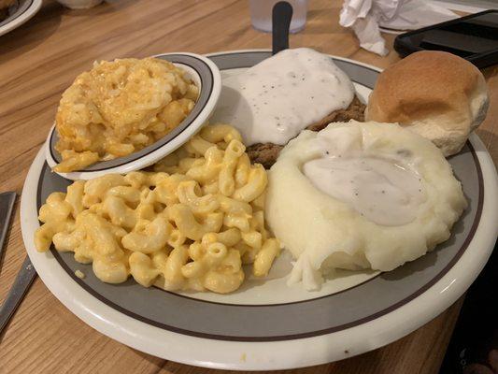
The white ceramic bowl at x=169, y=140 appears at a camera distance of 40 centimeters.
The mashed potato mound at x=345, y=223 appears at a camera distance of 35 centimeters.
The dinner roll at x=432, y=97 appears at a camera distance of 40 centimeters.
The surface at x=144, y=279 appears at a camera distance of 35 centimeters.
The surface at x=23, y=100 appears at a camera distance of 55 centimeters.
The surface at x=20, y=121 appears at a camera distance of 52 centimeters.
